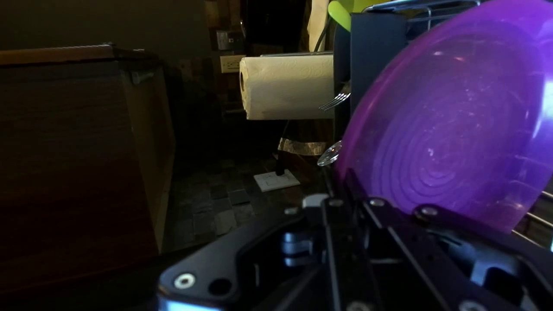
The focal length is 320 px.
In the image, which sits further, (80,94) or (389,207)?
(80,94)

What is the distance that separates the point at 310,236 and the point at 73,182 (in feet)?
1.82

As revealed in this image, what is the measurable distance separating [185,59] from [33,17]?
0.58m

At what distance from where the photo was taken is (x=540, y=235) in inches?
13.54

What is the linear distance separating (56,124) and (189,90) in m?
1.01

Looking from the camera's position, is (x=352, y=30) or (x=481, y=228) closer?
(x=481, y=228)

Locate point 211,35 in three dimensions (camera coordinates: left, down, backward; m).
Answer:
(0.307, -0.560, -1.457)

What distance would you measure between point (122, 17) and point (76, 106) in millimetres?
1025

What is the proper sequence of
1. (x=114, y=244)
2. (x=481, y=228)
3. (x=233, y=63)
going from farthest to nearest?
1. (x=233, y=63)
2. (x=114, y=244)
3. (x=481, y=228)

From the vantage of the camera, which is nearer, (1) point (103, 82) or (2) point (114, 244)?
(1) point (103, 82)

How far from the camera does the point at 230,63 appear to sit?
4.945ft

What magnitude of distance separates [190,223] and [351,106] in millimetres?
482

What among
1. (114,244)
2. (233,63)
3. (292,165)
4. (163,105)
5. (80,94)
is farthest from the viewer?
(233,63)

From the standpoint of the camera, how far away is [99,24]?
1321 millimetres

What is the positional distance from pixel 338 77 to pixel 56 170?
0.50 meters

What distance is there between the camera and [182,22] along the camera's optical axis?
1409 mm

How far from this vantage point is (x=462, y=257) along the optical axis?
0.358ft

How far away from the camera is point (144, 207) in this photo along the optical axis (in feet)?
1.92

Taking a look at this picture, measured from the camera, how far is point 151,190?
64.5 centimetres

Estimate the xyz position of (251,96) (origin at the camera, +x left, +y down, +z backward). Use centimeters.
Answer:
(5.6, -12.4, -65.4)

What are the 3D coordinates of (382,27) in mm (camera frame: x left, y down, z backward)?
(-156, -195, -479)

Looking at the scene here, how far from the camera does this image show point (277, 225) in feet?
0.36

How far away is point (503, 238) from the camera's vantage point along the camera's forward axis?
0.341ft
